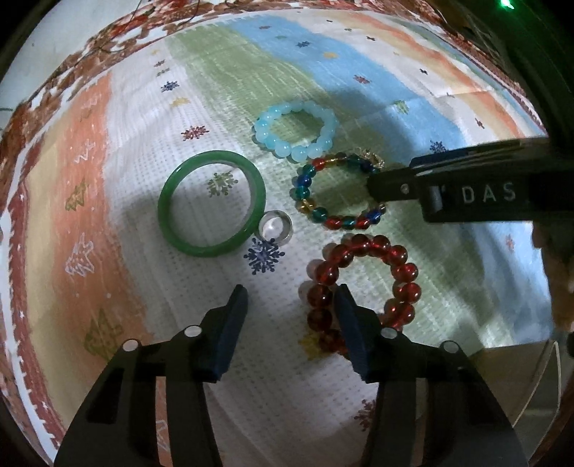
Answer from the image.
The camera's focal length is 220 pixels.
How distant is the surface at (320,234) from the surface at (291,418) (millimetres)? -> ~110 mm
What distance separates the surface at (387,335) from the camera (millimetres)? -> ~72 mm
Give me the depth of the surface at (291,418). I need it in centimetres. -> ~9.1 cm
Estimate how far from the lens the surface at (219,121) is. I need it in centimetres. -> ~16.0 cm
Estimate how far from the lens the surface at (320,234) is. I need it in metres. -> ~0.130 m
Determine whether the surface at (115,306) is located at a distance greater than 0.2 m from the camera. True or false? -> False
